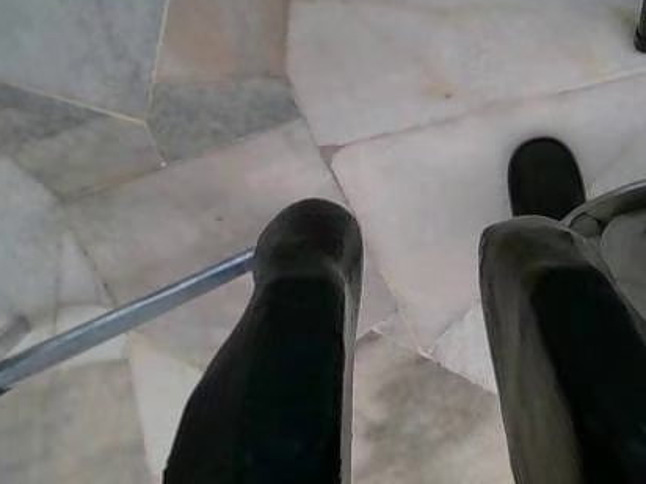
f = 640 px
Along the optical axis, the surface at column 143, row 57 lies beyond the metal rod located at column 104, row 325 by 0.150 meters.
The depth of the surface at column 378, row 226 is 0.657 meters.
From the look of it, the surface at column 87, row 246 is 0.759 meters from the camera.
